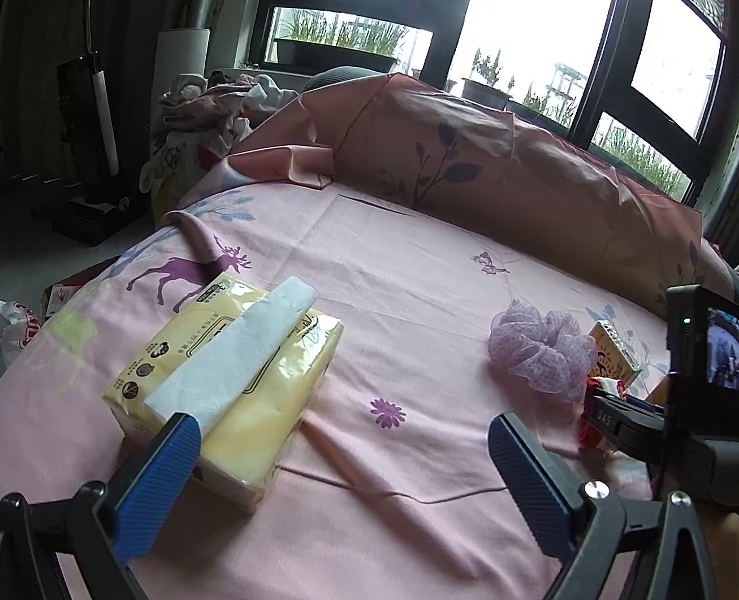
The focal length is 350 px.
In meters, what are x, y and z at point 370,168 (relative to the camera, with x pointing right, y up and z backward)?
(0.003, 0.225, -0.562)

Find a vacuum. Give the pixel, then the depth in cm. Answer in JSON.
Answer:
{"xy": [93, 118], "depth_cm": 71.9}

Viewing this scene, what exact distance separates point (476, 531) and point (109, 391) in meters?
0.218

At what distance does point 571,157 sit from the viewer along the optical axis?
53.4cm

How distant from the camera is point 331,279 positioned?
325mm

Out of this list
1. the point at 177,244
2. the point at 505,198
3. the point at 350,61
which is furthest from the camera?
the point at 350,61

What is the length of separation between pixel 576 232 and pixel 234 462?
2.020 ft

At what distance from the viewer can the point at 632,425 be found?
5.65 inches

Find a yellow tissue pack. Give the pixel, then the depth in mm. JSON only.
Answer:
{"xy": [264, 424], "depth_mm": 144}

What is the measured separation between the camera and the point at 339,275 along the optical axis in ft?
1.088

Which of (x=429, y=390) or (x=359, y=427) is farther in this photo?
(x=429, y=390)

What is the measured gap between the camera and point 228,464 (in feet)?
0.403

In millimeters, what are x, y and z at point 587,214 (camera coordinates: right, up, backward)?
(393, 157, -522)

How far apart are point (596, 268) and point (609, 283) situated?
0.042 meters

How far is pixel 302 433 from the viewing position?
0.199m

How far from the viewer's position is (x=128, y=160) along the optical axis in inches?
36.30

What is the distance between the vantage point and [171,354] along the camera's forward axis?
14.8cm

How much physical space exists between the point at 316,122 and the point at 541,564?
615mm

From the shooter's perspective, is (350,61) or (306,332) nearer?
(306,332)
